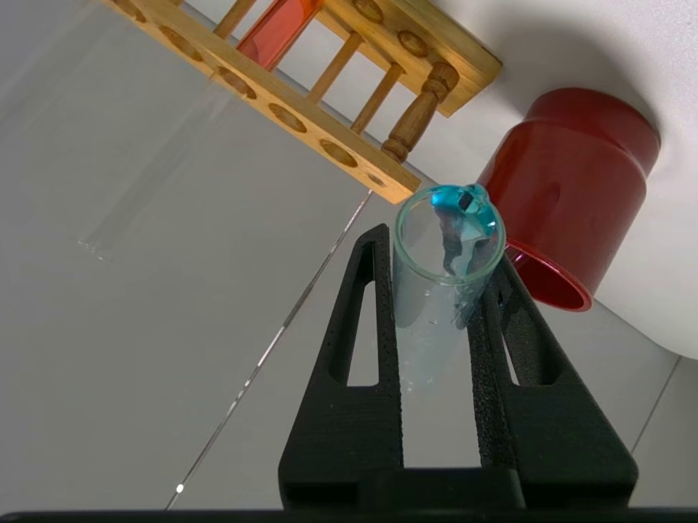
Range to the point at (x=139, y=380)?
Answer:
The point at (x=139, y=380) sits about 419 millimetres away.
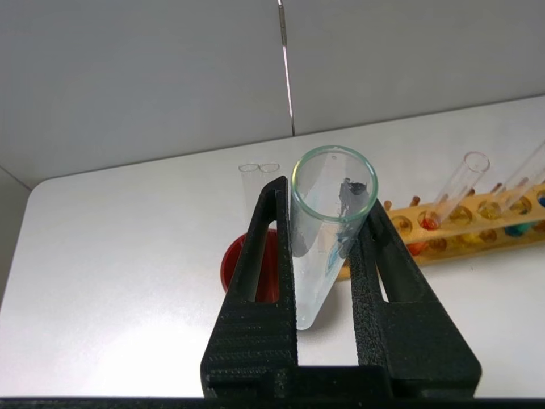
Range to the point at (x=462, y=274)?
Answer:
The point at (x=462, y=274) sits about 402 millimetres away.
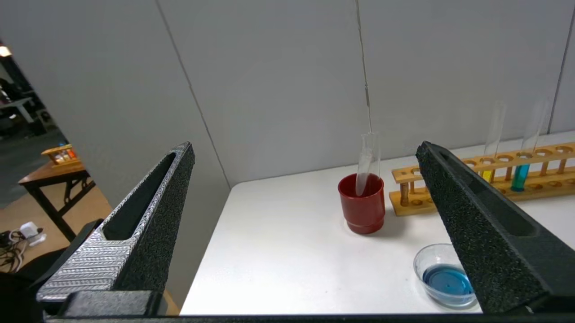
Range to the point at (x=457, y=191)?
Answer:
The point at (x=457, y=191) sits about 96 millimetres away.
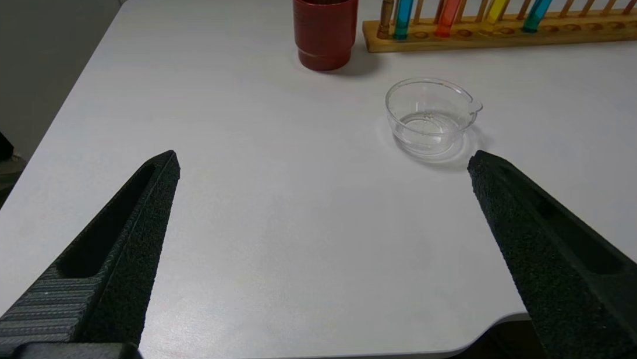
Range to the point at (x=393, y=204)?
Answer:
The point at (x=393, y=204) sits about 347 millimetres away.
